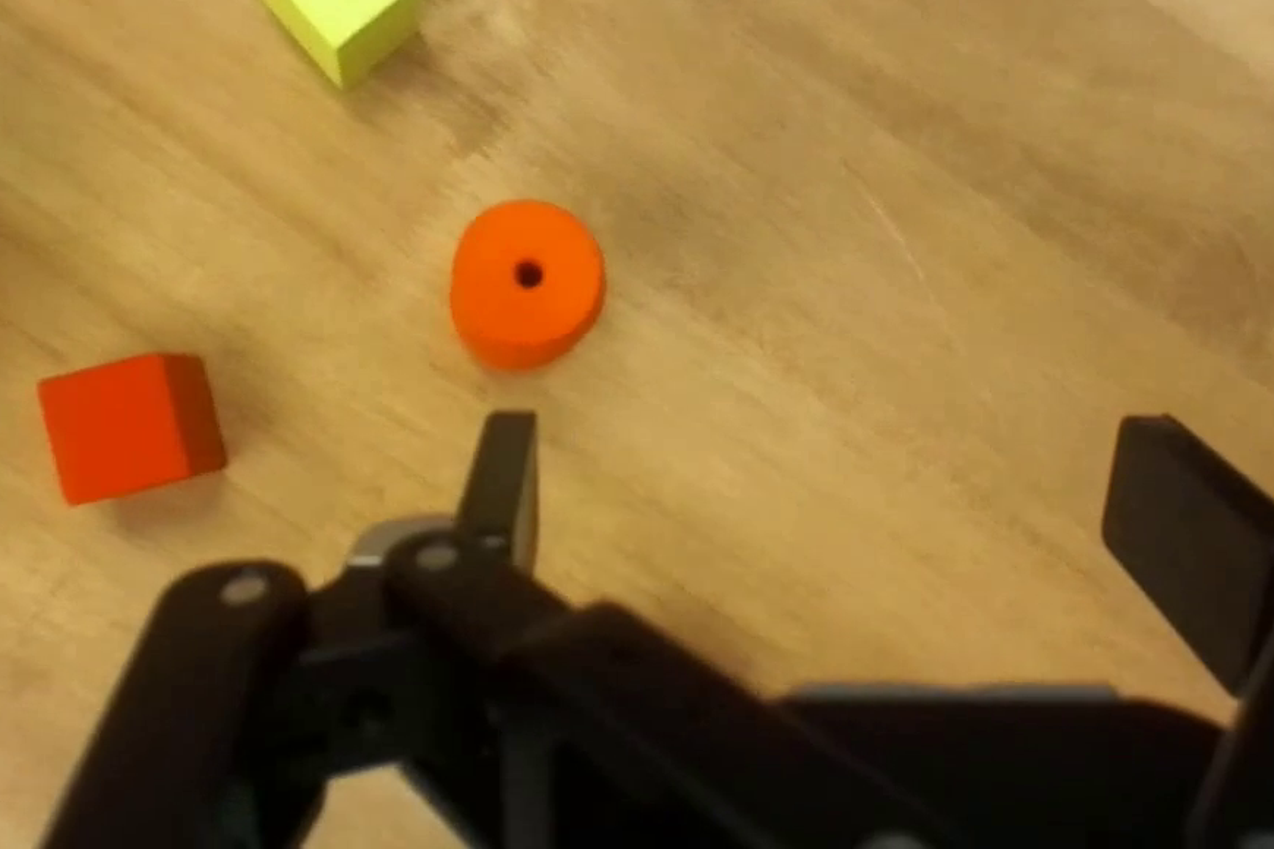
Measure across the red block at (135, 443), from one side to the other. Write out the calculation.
True size ≈ 3.3 cm
Edge pixels: (116, 360), (147, 490)
Apparent size = √((147 − 116)² + (490 − 360)²) = 134 px
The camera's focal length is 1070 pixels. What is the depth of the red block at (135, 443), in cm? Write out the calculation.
Depth = focal length × true size ÷ apparent size = 1070 × 3.3 ÷ 134 = 26.4 cm
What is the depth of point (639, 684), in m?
0.088
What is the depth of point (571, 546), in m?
0.299
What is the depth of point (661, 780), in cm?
7.9
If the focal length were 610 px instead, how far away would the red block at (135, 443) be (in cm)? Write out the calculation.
Depth = focal length × true size ÷ apparent size = 610 × 3.3 ÷ 134 = 15.0 cm
